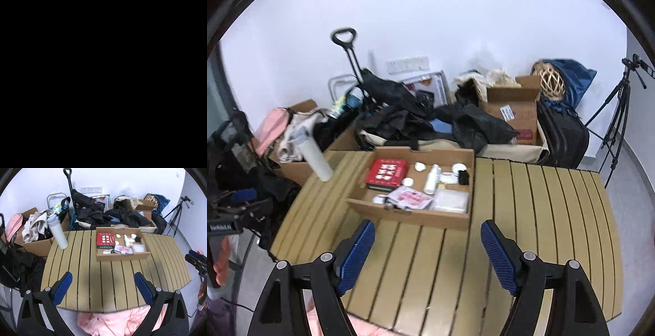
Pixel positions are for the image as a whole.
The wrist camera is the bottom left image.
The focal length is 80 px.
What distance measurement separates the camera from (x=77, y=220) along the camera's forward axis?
61.3 cm

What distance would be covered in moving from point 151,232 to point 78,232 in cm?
66.1

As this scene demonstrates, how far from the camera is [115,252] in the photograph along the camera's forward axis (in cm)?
43.9

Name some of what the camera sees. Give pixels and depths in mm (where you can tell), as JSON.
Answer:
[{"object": "red box", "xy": [105, 242], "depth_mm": 468}, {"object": "slatted table", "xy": [83, 271], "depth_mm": 395}, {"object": "shallow cardboard box", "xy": [123, 257], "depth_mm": 409}, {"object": "small white bottle", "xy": [126, 242], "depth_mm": 489}, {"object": "tall white flask", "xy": [57, 233], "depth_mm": 365}, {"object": "clear pouch", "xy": [139, 248]}]

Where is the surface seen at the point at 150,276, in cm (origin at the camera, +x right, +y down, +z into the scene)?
(27.5, 15.2, 38.4)

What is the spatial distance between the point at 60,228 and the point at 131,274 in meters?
0.446

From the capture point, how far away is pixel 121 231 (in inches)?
20.82

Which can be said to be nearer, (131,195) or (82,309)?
(82,309)

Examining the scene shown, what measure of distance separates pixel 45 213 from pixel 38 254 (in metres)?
0.391

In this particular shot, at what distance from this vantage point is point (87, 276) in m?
0.380

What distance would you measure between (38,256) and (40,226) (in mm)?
306

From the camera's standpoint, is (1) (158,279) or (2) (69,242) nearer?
(1) (158,279)

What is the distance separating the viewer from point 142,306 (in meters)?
0.290

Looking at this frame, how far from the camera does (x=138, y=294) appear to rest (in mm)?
328

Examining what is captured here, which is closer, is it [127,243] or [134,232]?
[127,243]

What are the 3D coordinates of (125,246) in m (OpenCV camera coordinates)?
(0.148, -0.028, 0.499)

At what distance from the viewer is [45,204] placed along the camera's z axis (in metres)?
0.719

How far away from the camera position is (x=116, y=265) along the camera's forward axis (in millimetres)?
421
